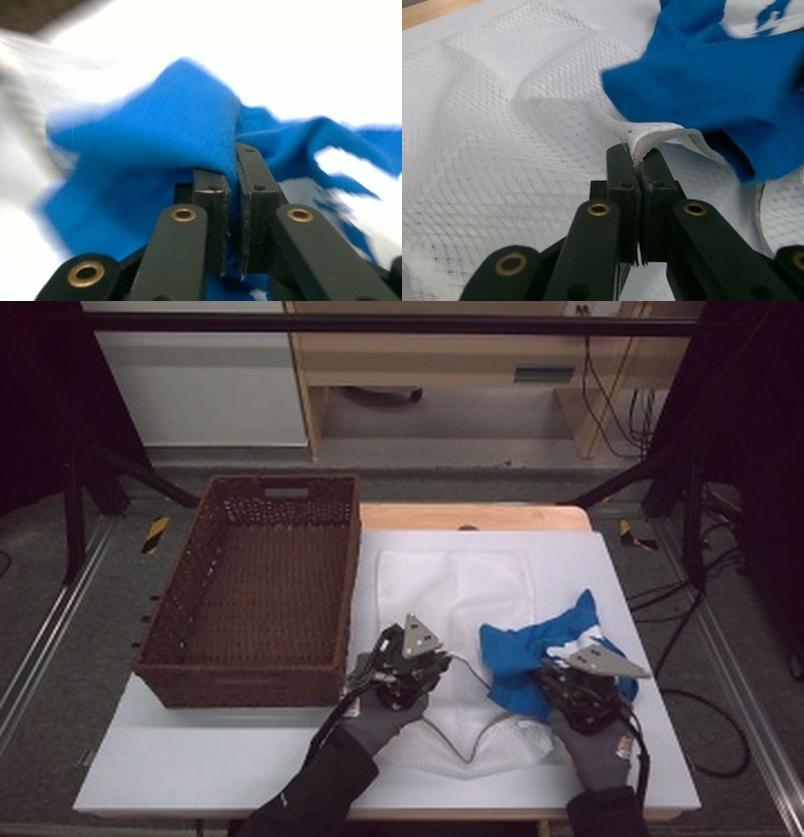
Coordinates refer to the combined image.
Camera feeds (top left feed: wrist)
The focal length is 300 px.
deeper of the point at (259,73) and the blue cloth at (181,132)	the point at (259,73)
deeper of the point at (394,7) and the point at (355,191)	the point at (394,7)
deeper of the point at (18,145) and the point at (270,222)	the point at (18,145)
deeper of the point at (347,250) and the point at (272,24)	the point at (272,24)
distance the blue cloth at (181,132) to the point at (270,222)	0.038 m
